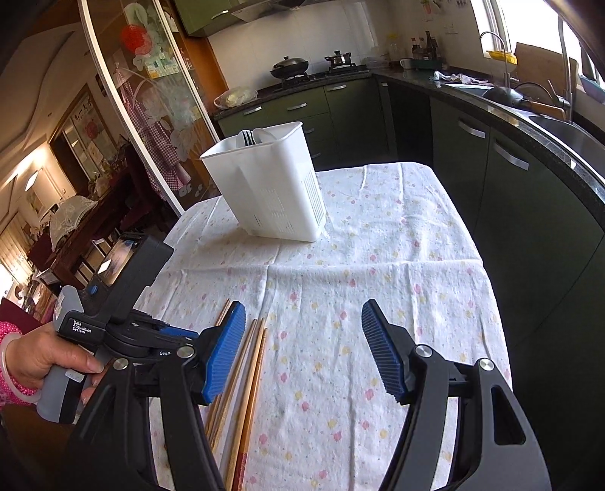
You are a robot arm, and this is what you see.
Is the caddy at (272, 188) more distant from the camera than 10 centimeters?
yes
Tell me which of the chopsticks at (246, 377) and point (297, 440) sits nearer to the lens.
point (297, 440)
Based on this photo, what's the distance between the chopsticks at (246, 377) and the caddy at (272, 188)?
approx. 22.2 centimeters
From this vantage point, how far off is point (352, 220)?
approx. 34.2 centimeters
